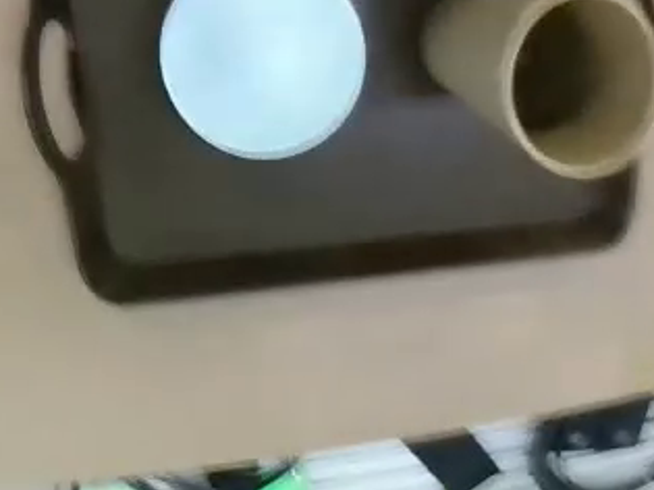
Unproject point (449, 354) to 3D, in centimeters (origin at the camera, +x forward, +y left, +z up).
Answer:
(56.9, -9.5, -8.2)

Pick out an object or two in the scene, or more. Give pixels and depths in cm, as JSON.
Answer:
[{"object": "tray", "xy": [189, 229], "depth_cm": 49.6}]

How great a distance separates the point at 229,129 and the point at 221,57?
42 mm

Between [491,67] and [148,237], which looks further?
[148,237]

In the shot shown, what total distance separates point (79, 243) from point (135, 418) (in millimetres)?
155

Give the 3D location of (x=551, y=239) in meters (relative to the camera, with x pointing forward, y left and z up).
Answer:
(0.528, -0.162, 0.004)

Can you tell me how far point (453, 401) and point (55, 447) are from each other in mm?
315

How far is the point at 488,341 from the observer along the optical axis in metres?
0.571

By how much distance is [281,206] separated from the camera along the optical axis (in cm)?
50.1

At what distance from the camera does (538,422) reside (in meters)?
0.784

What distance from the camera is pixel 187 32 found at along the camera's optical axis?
40.8 centimetres

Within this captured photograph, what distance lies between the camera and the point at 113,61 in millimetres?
448

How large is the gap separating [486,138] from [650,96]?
0.561 feet

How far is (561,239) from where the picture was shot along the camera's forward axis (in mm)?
528

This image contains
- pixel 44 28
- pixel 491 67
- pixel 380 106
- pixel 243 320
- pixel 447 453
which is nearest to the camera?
pixel 491 67

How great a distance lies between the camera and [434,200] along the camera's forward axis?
1.697 ft

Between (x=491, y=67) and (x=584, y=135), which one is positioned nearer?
(x=491, y=67)

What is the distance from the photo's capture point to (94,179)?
0.471 meters
